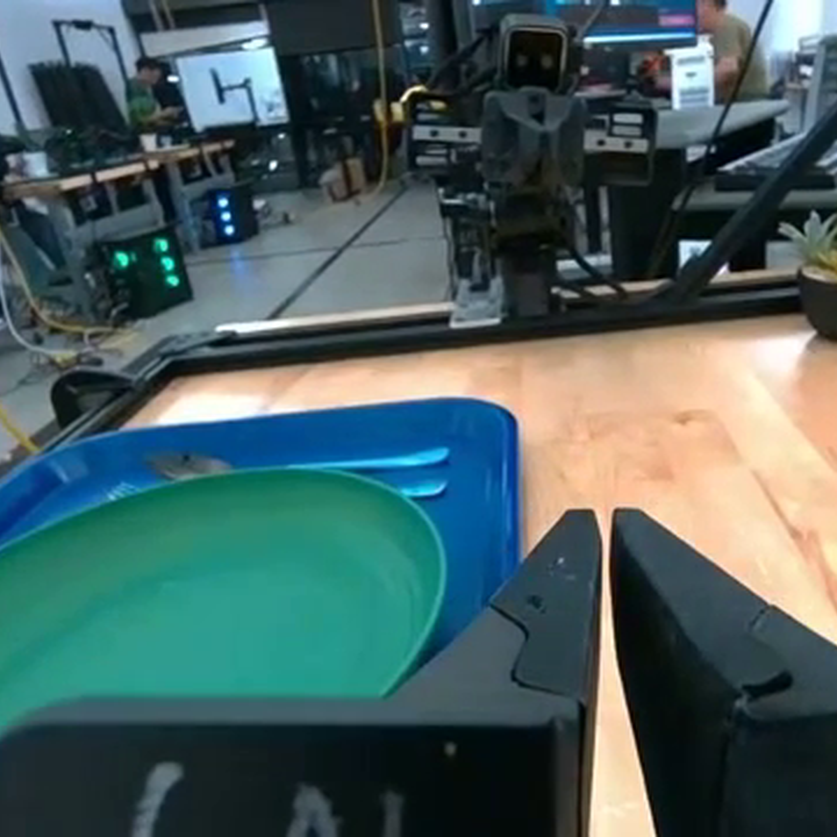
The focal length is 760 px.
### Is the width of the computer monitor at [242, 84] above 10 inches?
Yes

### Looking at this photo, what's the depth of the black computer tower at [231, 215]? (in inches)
217.5 inches

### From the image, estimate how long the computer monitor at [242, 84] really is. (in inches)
27.9 inches

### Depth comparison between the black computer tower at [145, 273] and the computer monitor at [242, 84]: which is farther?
The computer monitor

